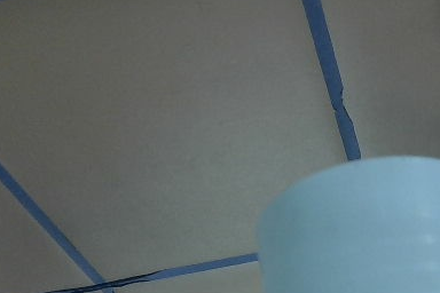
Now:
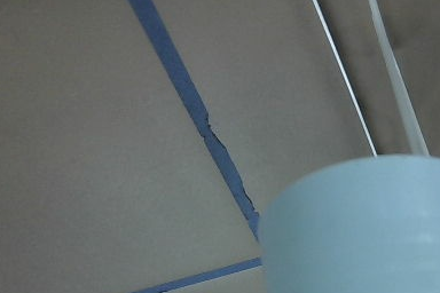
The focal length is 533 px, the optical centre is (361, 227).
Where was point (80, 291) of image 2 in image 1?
[202, 248]
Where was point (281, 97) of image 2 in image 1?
[409, 77]
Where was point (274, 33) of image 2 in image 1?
[414, 16]
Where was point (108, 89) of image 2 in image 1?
[263, 59]
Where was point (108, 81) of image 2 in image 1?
[265, 52]
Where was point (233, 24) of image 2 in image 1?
[380, 6]
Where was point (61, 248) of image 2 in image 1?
[194, 205]
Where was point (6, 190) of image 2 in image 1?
[161, 145]
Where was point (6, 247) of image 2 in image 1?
[149, 199]
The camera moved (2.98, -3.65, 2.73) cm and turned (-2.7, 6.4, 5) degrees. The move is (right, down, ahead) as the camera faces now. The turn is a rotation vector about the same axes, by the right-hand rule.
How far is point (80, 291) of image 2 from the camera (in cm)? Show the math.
Same point in image 1: (202, 248)
Lens distortion: small
Corrected for the turn = (202, 248) rotated by (2.7, -6.4, -5) degrees = (136, 240)
Disparity in x = 136 - 80 = 56 px
Pixels from centre = 136 - 361 = -225 px
Depth = (focal length · move right - pixels from centre · move ahead) / disparity = (533 · 2.98 - (-225) · 2.73) / 56 = (1588.34 - (-614.25)) / 56 = 2202.59 / 56 = 39.3 cm
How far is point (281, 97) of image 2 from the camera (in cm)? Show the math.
Same point in image 1: (409, 77)
Lens distortion: small
Corrected for the turn = (409, 77) rotated by (2.7, -6.4, -5) degrees = (335, 49)
Disparity in x = 335 - 281 = 54 px
Pixels from centre = 335 - 361 = -26 px
Depth = (focal length · move right - pixels from centre · move ahead) / disparity = (533 · 2.98 - (-26) · 2.73) / 54 = (1588.34 - (-70.98)) / 54 = 1659.32 / 54 = 30.7 cm
